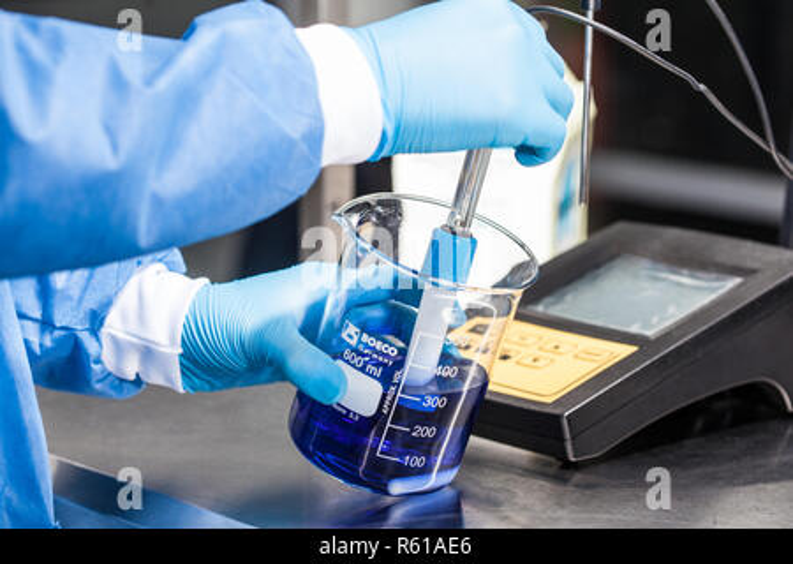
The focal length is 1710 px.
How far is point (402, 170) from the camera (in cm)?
109.8
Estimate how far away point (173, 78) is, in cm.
67.8
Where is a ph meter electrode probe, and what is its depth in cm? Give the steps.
Pixel: (446, 270)
Edge pixels: (415, 383), (480, 148)
Apparent size = √((480 - 415)² + (383 - 148)²) = 244 px
Real size ≈ 10.4 cm
Distance = focal length × real size / apparent size = 1710 × 10.4 / 244 = 72.9 cm
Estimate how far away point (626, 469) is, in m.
0.819
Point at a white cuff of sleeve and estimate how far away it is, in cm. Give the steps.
Pixel: (344, 94)
Edge pixels: (326, 23), (360, 161)
Apparent size = √((360 - 326)² + (161 - 23)²) = 142 px
Real size ≈ 5.9 cm
Distance = focal length × real size / apparent size = 1710 × 5.9 / 142 = 71.0 cm
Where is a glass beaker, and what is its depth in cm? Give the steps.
Pixel: (409, 342)
Edge pixels: (370, 487), (444, 205)
Apparent size = √((444 - 370)² + (487 - 205)²) = 292 px
Real size ≈ 12.8 cm
Distance = focal length × real size / apparent size = 1710 × 12.8 / 292 = 75.0 cm
